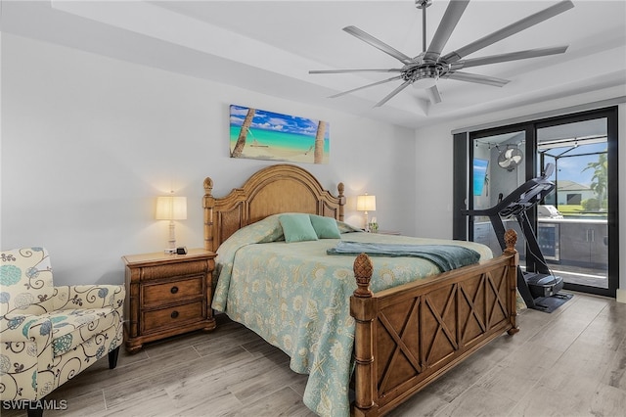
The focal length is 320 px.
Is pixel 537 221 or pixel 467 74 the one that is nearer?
pixel 467 74

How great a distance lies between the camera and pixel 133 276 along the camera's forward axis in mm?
2662

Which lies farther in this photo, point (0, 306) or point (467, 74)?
point (467, 74)

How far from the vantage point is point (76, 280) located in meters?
2.92

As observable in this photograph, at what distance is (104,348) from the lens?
2258 mm

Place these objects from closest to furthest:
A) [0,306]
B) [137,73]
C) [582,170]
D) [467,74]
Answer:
1. [0,306]
2. [467,74]
3. [137,73]
4. [582,170]

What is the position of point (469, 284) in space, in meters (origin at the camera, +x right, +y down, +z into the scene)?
(1.21, 0.59, 2.48)

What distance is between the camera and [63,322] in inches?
80.6

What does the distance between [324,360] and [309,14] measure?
2.78 m

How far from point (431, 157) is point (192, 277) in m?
4.70

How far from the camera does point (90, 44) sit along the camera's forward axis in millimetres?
2844

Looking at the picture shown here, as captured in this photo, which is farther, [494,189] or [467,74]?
[494,189]

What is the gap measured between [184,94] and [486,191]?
4.87 m

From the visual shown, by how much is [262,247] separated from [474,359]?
2024 millimetres

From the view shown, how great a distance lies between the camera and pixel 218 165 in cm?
374

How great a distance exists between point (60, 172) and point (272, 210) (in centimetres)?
214

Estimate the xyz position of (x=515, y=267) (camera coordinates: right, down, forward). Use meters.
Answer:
(1.92, 0.56, 3.04)

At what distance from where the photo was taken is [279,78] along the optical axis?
3609 millimetres

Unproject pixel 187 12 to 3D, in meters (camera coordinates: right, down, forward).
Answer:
(-1.11, -1.73, 2.83)

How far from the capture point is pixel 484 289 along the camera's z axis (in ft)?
8.71

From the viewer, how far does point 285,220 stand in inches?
140

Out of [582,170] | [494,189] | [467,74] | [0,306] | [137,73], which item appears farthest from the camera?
[494,189]

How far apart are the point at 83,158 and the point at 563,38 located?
4.87 metres
